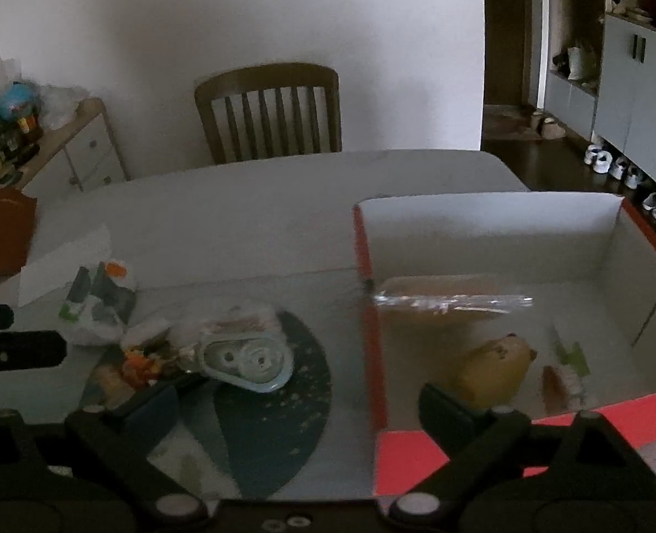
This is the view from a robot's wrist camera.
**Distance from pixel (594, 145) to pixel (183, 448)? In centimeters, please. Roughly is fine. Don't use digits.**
two hundred seventy-one centimetres

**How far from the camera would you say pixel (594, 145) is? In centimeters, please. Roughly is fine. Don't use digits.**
two hundred nine centimetres

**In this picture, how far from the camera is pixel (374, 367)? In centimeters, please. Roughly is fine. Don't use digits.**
twenty-two centimetres

